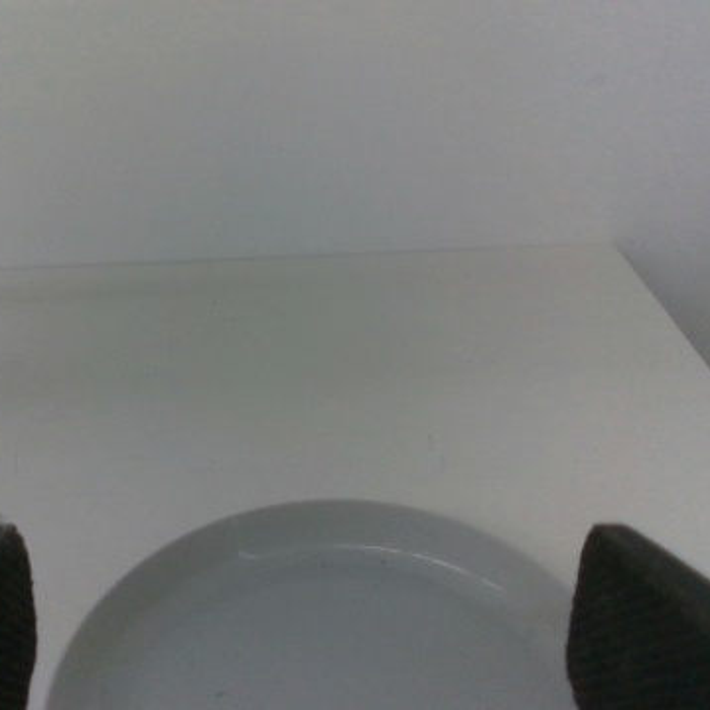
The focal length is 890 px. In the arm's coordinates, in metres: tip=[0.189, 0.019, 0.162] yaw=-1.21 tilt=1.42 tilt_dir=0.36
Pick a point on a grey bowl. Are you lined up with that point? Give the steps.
Grey bowl: at (312, 612)
Going straight down, the gripper lands: below the picture
Gap right in the picture ≈ 0.010 m
Gap up in the picture ≈ 0.163 m
Picture right, in the arm's axes = (cos(yaw), sin(yaw)) = (cos(-1.21), sin(-1.21)) = (0.353, -0.936)
Picture up, in the arm's axes = (-sin(yaw), cos(yaw)) = (0.936, 0.353)
Move = gap right * picture right + gap up * picture up = 0.010 * (0.353, -0.936) + 0.163 * (0.936, 0.353) = (0.156, 0.048) m
Goal = tip + move = (0.189, 0.019) + (0.156, 0.048) = (0.345, 0.067) m
Length of the move = sqrt(0.156^2 + 0.048^2) = 0.163 m
Lined up (within 0.02 m)? 0.163 >= 0.02, so no
